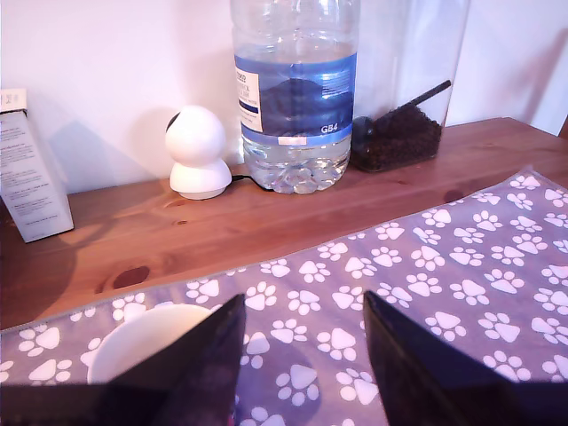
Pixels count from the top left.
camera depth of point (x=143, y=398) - 6.7 cm.
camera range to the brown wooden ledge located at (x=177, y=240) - 47.1 cm.
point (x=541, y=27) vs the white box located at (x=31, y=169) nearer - The white box located at (x=31, y=169).
